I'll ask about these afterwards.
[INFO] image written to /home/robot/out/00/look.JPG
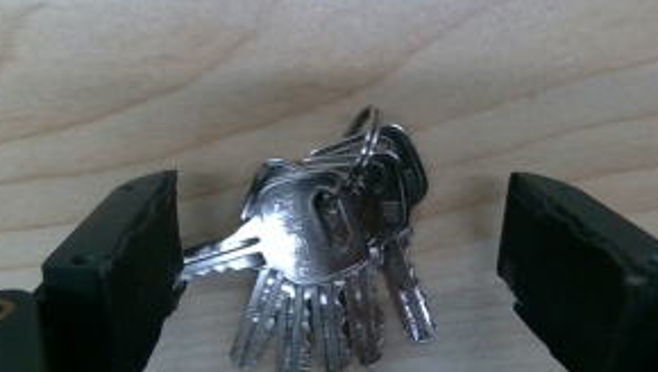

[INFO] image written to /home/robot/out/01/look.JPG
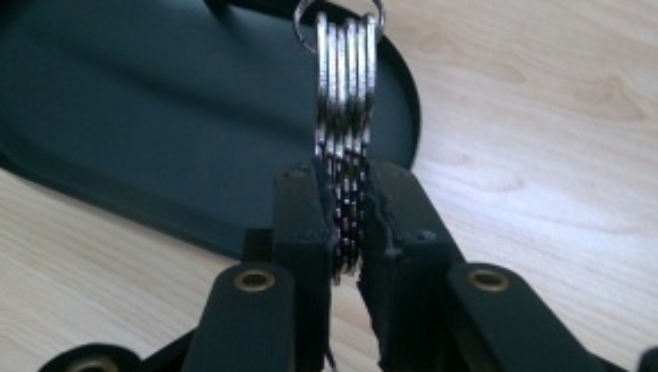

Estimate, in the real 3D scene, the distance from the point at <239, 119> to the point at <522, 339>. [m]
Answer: roughly 0.249 m
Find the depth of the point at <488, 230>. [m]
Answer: roughly 0.278 m
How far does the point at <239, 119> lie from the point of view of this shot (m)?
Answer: roughly 0.293 m
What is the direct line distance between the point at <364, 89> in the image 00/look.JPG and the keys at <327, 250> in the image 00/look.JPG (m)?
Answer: roughly 0.034 m
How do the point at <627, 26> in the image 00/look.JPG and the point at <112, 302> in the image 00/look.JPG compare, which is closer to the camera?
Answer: the point at <112, 302> in the image 00/look.JPG
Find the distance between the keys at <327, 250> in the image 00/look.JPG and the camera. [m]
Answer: roughly 0.104 m
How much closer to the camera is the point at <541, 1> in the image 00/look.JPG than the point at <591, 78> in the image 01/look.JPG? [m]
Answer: 0.183 m
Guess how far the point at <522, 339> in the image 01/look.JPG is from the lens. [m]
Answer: roughly 0.064 m
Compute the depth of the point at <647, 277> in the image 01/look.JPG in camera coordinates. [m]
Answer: roughly 0.270 m
